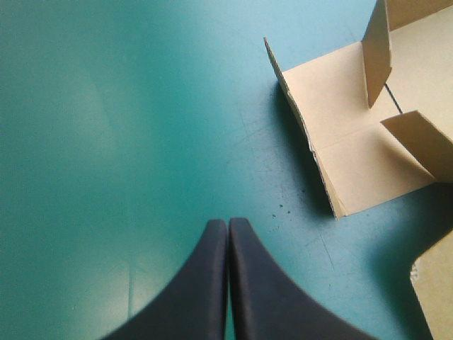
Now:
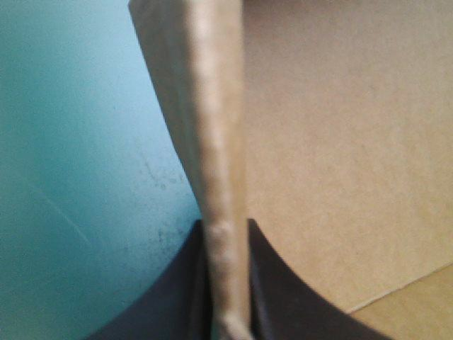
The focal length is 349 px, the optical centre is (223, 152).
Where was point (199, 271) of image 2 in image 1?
on the gripper
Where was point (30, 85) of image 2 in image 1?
out of view
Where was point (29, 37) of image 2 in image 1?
out of view
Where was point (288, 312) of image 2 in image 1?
on the gripper
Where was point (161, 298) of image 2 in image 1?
on the gripper
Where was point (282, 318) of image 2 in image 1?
on the gripper
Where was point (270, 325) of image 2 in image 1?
on the gripper
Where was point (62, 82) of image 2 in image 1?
out of view
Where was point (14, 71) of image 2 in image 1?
out of view
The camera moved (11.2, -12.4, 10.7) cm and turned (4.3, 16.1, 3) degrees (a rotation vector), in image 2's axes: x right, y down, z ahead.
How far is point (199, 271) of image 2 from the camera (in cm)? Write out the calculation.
In image 1: it moves with the camera, so can't triangulate
Depth ≈ 8.3 cm
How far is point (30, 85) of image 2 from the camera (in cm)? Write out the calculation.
In image 1: out of view, so can't triangulate
Depth ≈ 35.6 cm
